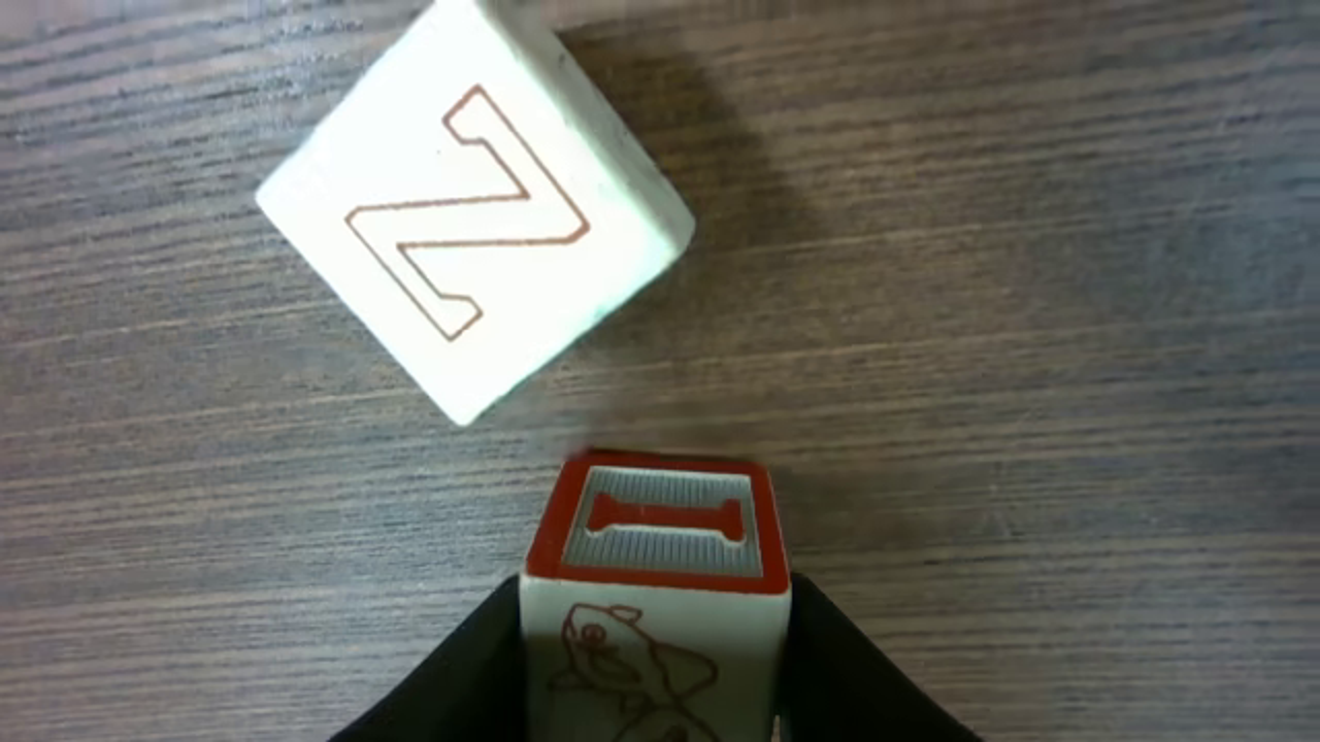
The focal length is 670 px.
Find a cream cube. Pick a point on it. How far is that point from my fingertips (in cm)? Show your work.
Where the fingertips would meet: pixel (654, 609), depth ≈ 9.5 cm
Cream cube: pixel (475, 203), depth ≈ 6.1 cm
Ahead = object depth − fingertip depth = 6.1 − 9.5 = -3.4 cm
Right of the fingertips ≈ -1.6 cm
Down from the fingertips ≈ -4.9 cm
Total distance = √(ahead² + right² + down²) = √((-3.4)² + (-1.6)² + (-4.9)²) = 6.2 cm
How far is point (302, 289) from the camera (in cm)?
9.8
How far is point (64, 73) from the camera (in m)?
0.091
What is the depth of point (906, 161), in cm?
8.4
